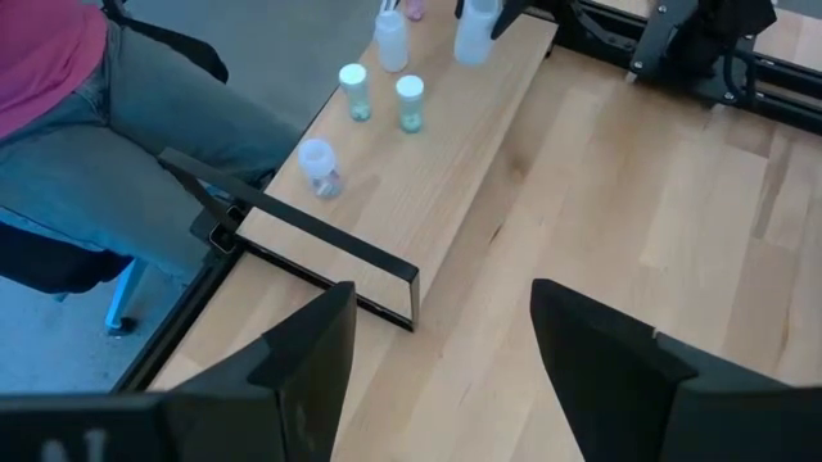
Wrist camera view: which way, up or down, to aim the gripper at the white bottle at (389, 25)? Answer in a sentence.
In my own camera frame, to point at the white bottle at (389, 25) I have to go up.
Give the lateral move that would center the gripper on the small whitish bottle at (315, 153). (Unit: millimetres) Answer in a sentence.
I need to move sideways to line up with the small whitish bottle at (315, 153), and the move is 100 mm to the left.
How far is the white bottle at (389, 25) beyond where the jaws currently end, along the gripper axis? (Unit: millimetres) Answer in a sentence.
Projected onto the approach axis, the distance from the fingertips to the white bottle at (389, 25) comes to 385 mm.
